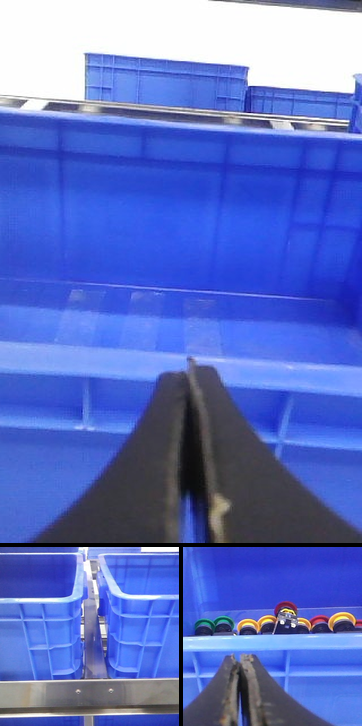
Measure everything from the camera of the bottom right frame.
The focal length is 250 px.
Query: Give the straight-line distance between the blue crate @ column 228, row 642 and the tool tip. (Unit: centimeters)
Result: 5.7
